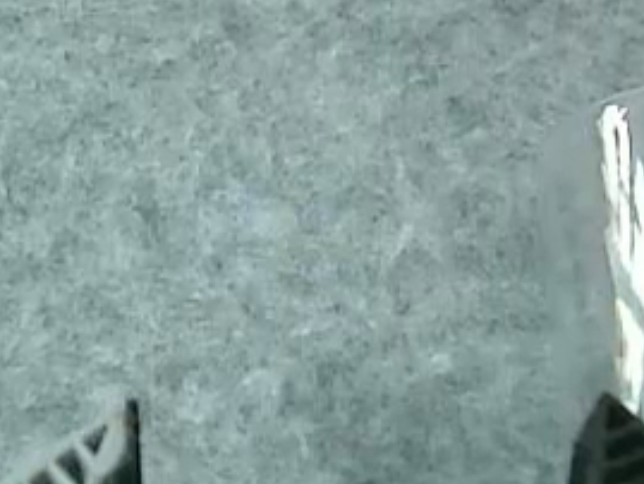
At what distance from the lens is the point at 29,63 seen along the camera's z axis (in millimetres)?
215

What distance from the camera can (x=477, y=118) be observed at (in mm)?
204

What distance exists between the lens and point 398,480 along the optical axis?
17.8 cm

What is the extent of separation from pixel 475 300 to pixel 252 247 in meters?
0.04

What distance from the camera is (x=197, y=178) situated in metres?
0.20

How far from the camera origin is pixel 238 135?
0.673ft

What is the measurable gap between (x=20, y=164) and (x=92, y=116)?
0.02 m

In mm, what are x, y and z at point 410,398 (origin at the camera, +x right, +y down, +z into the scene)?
(15, 27, 183)

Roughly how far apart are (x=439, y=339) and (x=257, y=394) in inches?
1.29

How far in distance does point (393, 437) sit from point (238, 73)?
7.8cm

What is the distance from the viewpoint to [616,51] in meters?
0.21

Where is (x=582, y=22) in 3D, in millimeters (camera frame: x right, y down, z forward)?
(50, -42, 211)

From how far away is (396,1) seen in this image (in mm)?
216

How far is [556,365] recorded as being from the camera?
0.603 ft

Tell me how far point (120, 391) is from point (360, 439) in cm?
4.2

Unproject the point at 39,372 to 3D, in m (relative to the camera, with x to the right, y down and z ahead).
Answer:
(-0.050, 0.023, 0.188)

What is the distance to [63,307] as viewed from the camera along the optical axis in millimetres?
192
